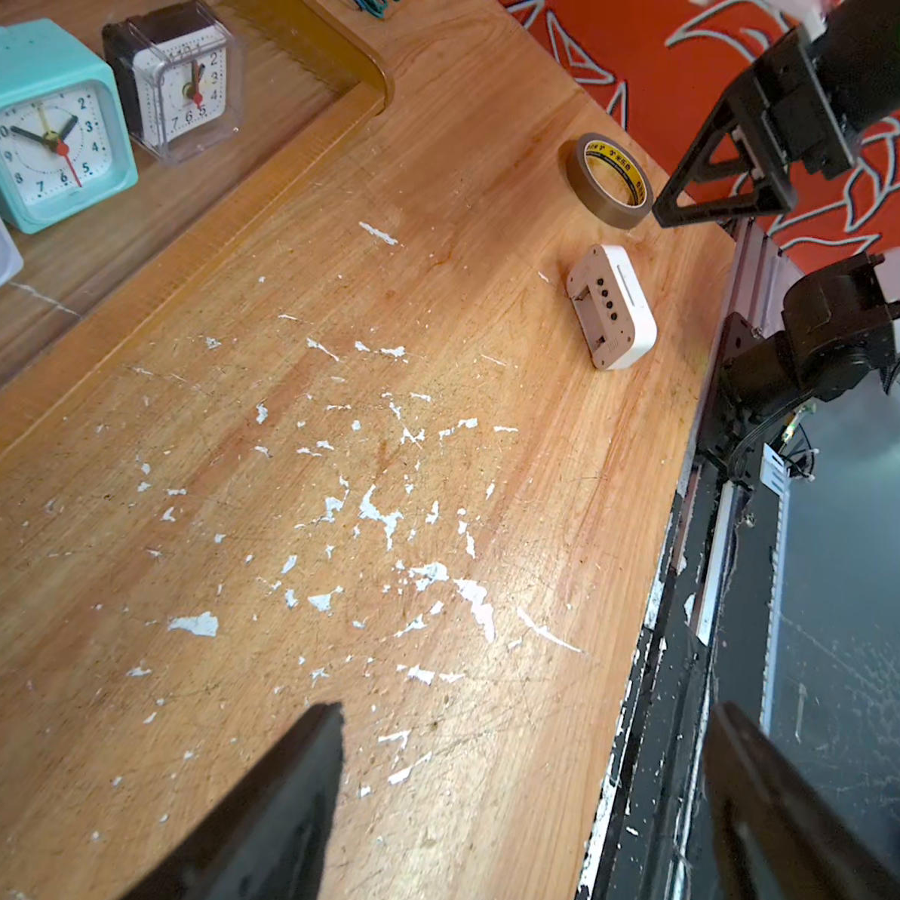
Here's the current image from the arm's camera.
- jaw alignment to the teal clock near (x=13, y=89): left: 19.4 centimetres, up: 11.2 centimetres
